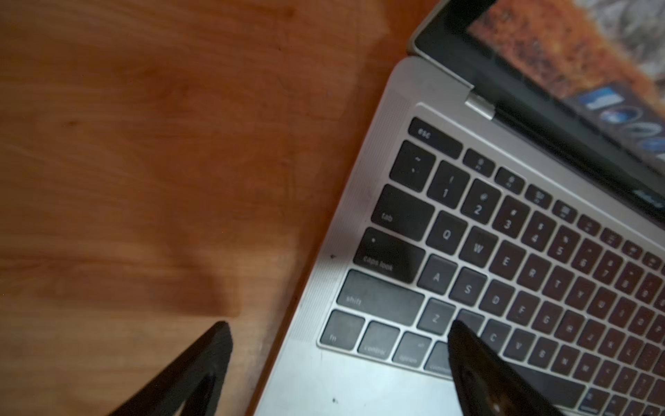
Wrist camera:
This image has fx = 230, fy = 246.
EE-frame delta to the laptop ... 8cm to the right; 3cm up; 3cm forward
